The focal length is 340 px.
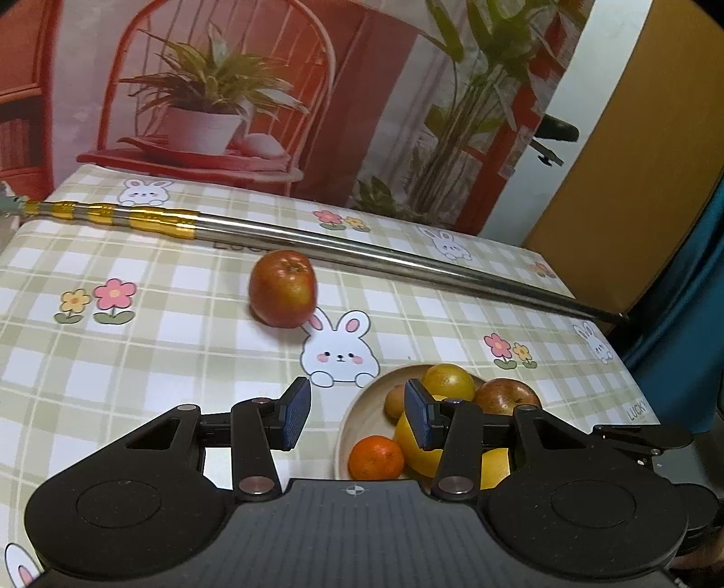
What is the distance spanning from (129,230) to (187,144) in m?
0.31

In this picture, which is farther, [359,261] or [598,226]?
[598,226]

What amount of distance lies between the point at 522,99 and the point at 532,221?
748 mm

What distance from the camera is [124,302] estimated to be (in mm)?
242

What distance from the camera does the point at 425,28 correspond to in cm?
45.9

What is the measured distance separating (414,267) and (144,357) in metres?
0.31

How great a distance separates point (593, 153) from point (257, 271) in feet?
2.37

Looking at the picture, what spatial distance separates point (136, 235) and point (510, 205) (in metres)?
1.25

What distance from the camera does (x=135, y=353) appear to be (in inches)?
8.53

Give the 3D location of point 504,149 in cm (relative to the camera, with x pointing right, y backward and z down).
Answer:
(35.8, -69.6, -37.4)

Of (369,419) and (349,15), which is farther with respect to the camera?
(349,15)

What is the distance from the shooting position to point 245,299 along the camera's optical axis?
0.30m

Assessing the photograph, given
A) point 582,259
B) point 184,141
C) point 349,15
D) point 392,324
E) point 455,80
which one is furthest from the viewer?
point 582,259

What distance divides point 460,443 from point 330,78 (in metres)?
0.62

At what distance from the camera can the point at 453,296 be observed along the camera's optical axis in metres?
0.42

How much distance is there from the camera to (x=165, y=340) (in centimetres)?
23.6

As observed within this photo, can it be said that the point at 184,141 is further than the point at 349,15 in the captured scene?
Yes

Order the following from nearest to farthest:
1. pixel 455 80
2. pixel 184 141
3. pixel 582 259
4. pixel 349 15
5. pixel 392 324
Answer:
pixel 392 324 → pixel 349 15 → pixel 184 141 → pixel 455 80 → pixel 582 259

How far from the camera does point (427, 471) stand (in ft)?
0.67

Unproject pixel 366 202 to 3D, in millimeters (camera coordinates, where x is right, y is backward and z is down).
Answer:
(23, -729, -228)

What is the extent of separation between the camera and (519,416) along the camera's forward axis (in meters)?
0.09

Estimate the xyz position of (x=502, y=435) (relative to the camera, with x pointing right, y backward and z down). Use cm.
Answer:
(4.5, -9.1, 4.0)

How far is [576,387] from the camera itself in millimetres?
379
